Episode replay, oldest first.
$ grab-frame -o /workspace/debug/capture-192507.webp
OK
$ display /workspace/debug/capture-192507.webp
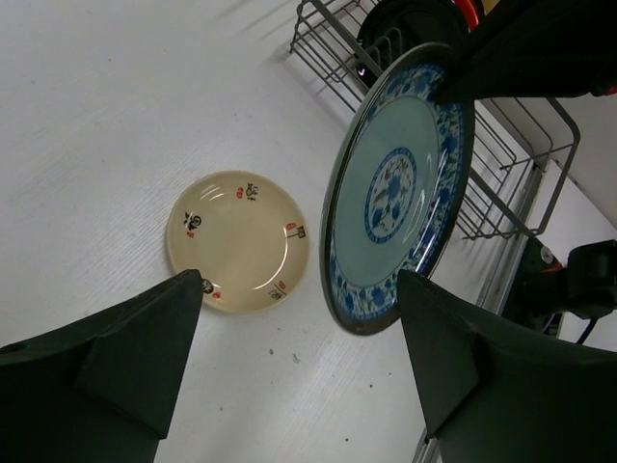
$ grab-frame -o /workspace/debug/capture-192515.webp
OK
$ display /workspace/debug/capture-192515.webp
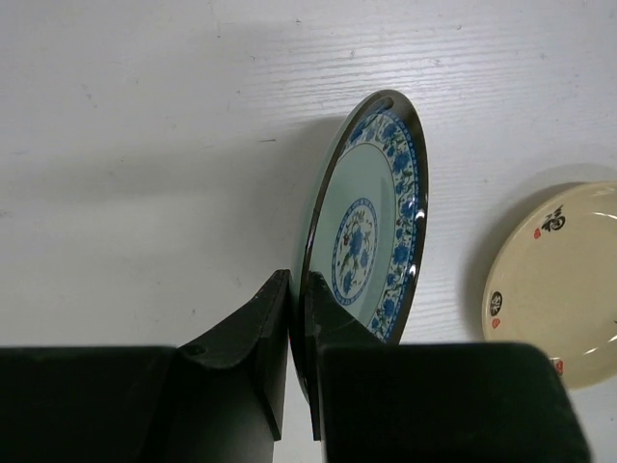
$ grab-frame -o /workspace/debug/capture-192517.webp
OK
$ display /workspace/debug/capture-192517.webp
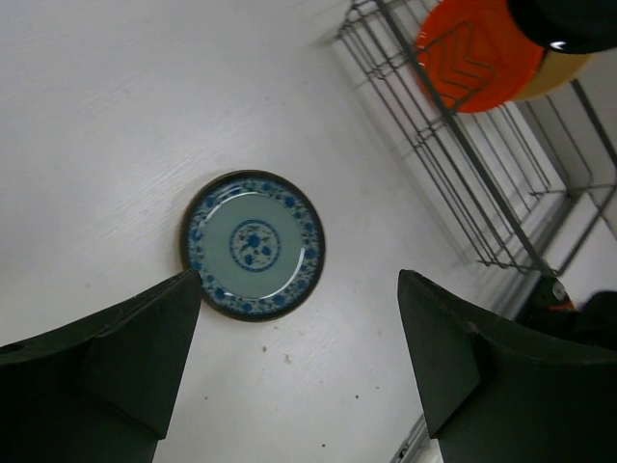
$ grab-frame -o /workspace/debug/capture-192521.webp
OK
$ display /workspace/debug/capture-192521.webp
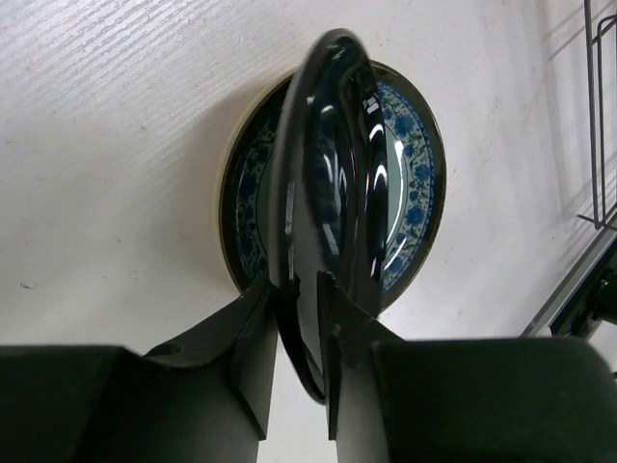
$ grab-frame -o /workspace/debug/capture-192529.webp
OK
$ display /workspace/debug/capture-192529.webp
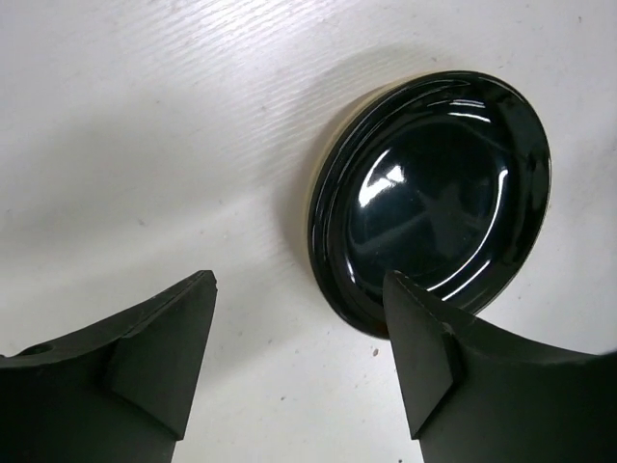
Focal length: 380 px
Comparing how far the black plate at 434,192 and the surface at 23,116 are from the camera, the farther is the black plate at 434,192.
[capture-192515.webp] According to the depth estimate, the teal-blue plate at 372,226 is 18.7 centimeters from the camera.
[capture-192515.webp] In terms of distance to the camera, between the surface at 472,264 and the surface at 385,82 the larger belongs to the surface at 472,264.
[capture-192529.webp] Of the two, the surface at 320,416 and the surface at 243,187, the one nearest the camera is the surface at 243,187.
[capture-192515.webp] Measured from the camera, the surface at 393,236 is 20.5 centimeters away.
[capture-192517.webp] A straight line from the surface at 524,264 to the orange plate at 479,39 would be 32.5 centimeters long.
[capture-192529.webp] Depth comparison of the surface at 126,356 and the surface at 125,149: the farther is the surface at 125,149.
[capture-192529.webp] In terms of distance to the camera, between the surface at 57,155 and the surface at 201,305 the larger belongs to the surface at 57,155.
